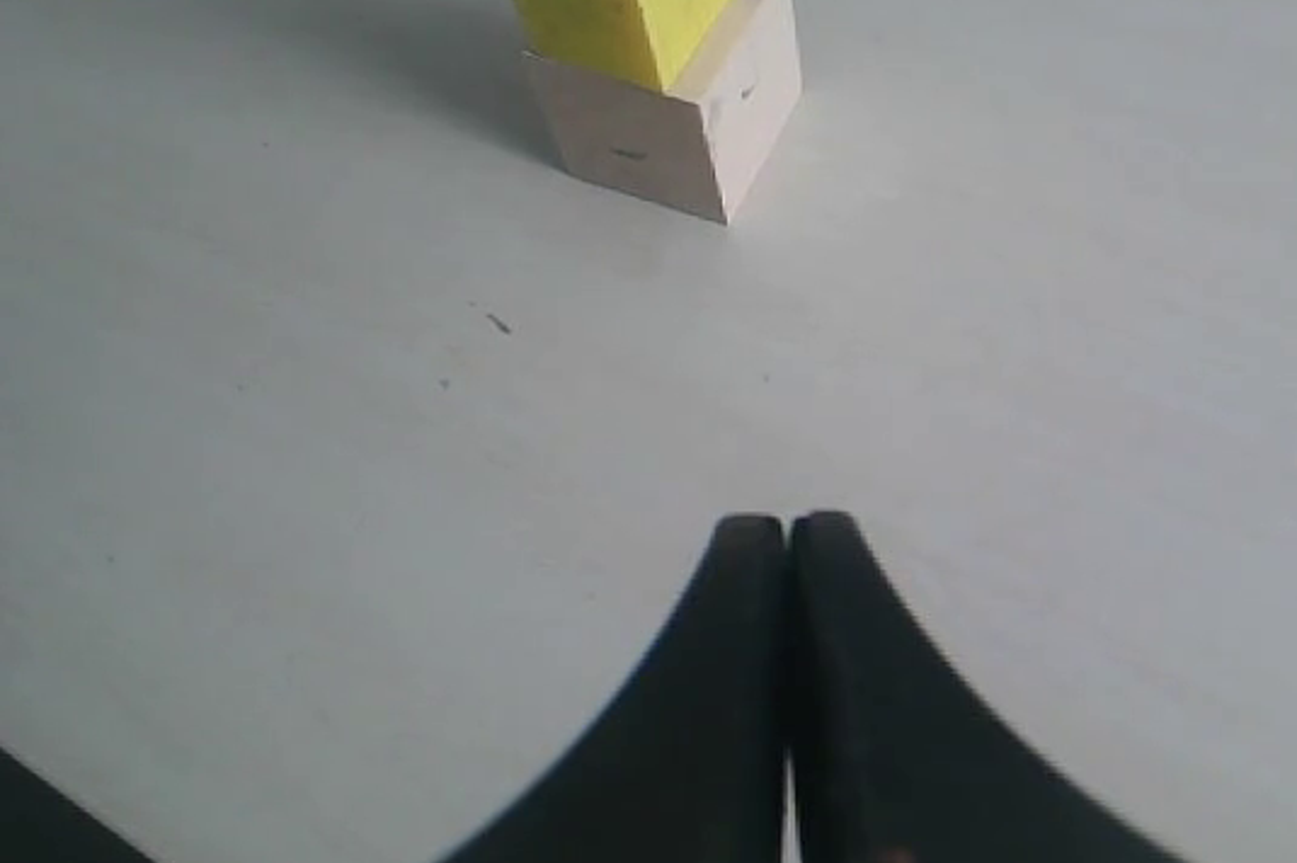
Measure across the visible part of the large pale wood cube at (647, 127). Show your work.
Real span ≈ 11.4 cm
Opposite edges: (565, 167), (799, 55)
Apparent span = √((799 − 565)² + (167 − 55)²) = 259 px
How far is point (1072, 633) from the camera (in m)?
0.403
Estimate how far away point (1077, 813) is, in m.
0.069
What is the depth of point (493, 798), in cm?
39.8
